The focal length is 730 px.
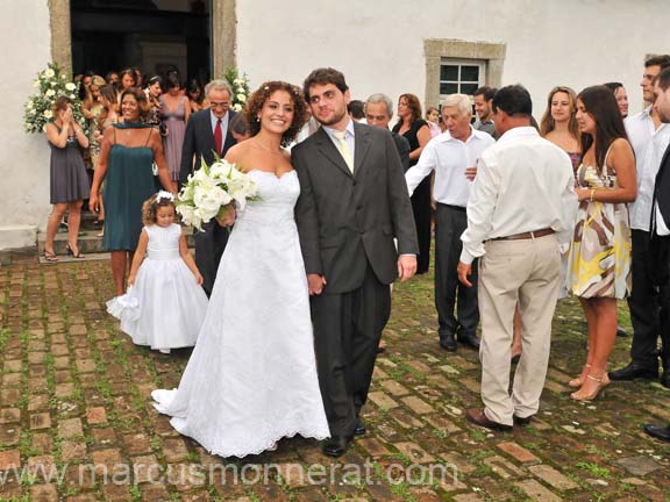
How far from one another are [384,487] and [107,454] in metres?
1.62

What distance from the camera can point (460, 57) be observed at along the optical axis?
42.4 ft

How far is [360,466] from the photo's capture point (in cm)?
413

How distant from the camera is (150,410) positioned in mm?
4903

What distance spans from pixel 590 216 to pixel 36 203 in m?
8.16

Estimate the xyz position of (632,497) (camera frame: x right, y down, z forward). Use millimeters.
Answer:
(1563, 1299, 3815)

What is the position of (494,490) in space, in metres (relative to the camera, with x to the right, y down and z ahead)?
(0.85, 1.28, 3.88)

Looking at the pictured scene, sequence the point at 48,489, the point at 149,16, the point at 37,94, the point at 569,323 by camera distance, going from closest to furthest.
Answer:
the point at 48,489 → the point at 569,323 → the point at 37,94 → the point at 149,16

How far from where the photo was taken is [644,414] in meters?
4.95

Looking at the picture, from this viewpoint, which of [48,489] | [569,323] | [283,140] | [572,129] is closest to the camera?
[48,489]

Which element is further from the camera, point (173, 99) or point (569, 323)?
point (173, 99)

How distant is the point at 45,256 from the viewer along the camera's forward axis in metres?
9.72

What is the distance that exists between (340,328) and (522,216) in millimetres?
1308

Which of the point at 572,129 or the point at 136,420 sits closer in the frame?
the point at 136,420

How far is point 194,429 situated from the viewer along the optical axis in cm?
438

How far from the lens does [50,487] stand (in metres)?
3.83

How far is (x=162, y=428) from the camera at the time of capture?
462 centimetres

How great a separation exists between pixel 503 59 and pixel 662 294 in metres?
8.92

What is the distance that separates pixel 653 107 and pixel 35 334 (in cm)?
549

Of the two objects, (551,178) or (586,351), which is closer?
(551,178)

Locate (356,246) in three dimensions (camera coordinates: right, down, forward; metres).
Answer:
(0.13, -0.02, 4.25)

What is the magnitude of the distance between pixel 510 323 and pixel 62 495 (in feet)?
9.09

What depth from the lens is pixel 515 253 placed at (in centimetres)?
447
